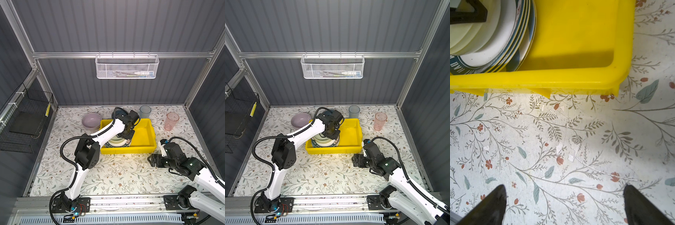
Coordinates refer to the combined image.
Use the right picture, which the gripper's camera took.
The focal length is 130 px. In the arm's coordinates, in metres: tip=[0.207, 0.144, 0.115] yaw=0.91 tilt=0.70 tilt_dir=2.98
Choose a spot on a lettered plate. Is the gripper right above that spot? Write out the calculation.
Lettered plate: at (458, 68)
Where the gripper would land: (592, 164)
Offset right in the picture ≈ -0.224 m
Offset up in the picture ≈ 0.151 m
Picture right, in the arm's axes = (cos(yaw), sin(yaw)) = (cos(0.91), sin(0.91)) = (0.614, 0.790)
Picture up, in the arm's axes = (-sin(yaw), cos(yaw)) = (-0.790, 0.614)
Move = offset right · picture right + offset up · picture up = -0.224 · (0.614, 0.790) + 0.151 · (-0.790, 0.614) = (-0.257, -0.084) m
Target = tip + move = (0.207, 0.144) + (-0.257, -0.084) = (-0.050, 0.060) m
Length of the move = √((-0.257)² + (-0.084)²) = 0.270 m
Lined up (within 0.02 m)? 0.270 ≥ 0.02, so no
